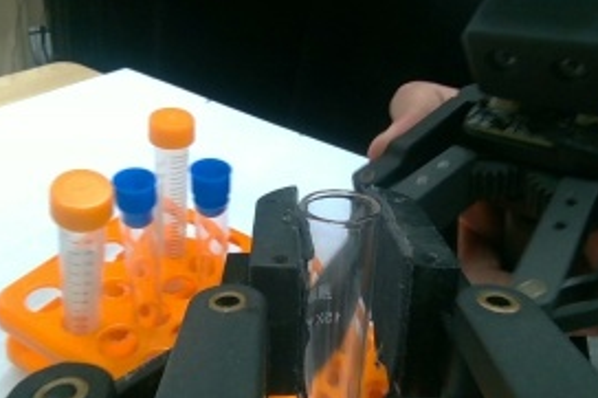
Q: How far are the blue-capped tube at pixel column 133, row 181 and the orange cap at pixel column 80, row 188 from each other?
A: 2.1 centimetres
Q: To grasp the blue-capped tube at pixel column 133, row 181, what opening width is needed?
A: 1.4 centimetres
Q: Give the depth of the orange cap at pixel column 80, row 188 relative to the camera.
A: 16.0 centimetres
